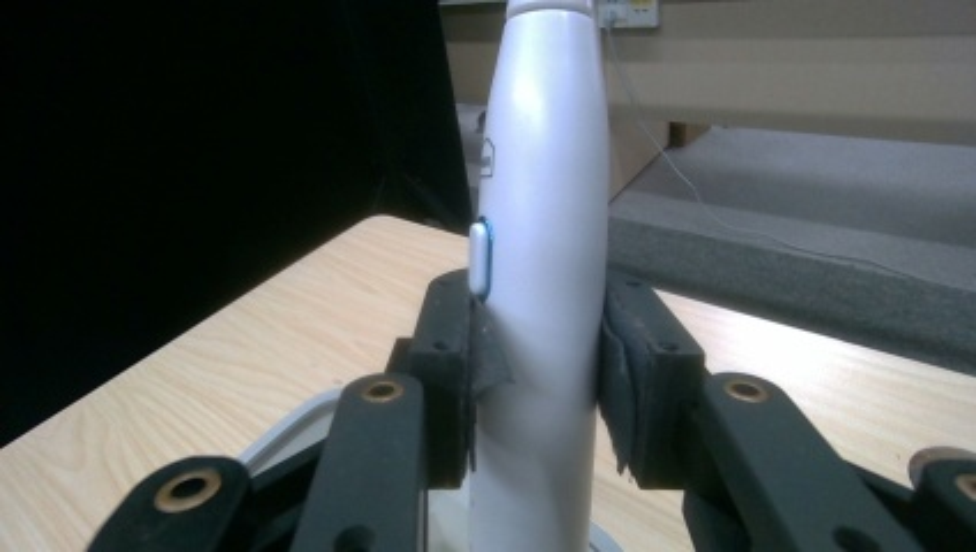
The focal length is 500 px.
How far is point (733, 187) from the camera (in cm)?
167.1
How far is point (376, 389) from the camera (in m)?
0.070
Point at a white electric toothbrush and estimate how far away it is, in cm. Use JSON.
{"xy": [539, 226], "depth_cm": 8.5}
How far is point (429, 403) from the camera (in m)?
0.073
